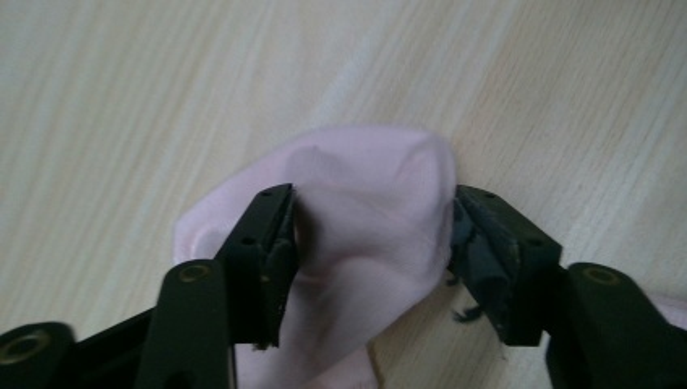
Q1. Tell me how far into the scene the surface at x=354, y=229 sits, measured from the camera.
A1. 9.1 cm

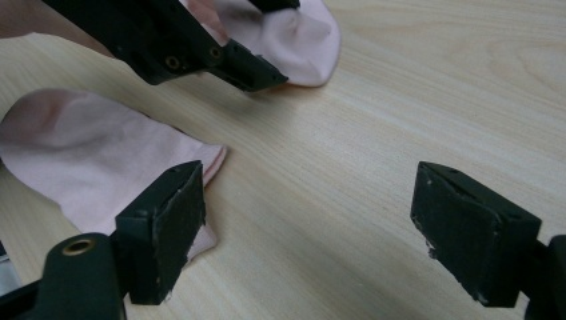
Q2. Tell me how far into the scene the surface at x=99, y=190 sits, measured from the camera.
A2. 17.2 cm

